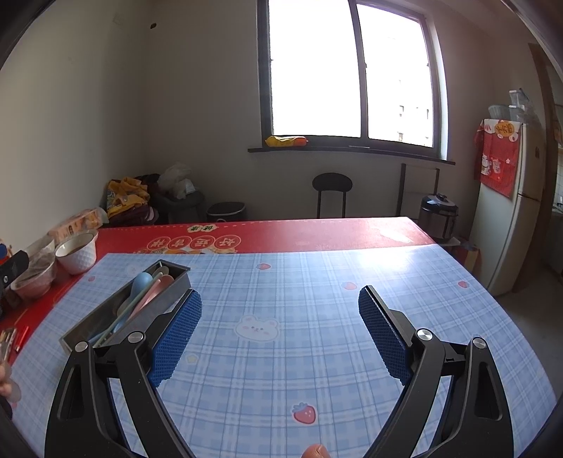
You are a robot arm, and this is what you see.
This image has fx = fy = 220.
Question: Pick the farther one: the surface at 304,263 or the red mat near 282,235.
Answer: The red mat near 282,235.

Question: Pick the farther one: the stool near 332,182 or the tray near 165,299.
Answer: The stool.

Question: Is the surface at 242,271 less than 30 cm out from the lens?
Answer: Nope.

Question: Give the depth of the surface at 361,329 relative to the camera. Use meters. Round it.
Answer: 0.29 m.

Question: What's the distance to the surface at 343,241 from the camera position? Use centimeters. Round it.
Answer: 55 cm.

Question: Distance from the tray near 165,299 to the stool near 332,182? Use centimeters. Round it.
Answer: 115 cm.

